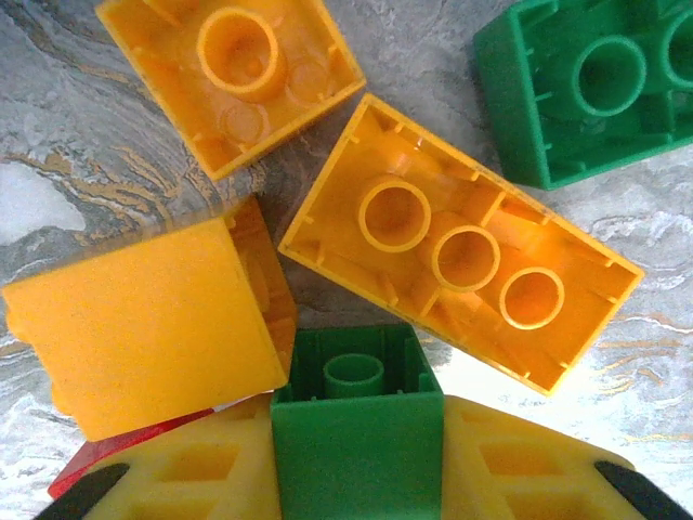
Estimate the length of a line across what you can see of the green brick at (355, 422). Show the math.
Real span ≈ 3.0 cm
Edge pixels: (273, 422), (442, 422)
Span in pixels = 442 − 273 = 169 px
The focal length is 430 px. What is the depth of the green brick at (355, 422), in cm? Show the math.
Distance = focal length × real span ÷ span in pixels = 430 × 3.0 ÷ 169 = 7.6 cm
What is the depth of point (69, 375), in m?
0.071
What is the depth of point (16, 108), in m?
0.090
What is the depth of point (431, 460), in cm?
7.5
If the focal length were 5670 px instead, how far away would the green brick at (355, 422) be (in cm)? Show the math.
Distance = focal length × real span ÷ span in pixels = 5670 × 3.0 ÷ 169 = 100.7 cm
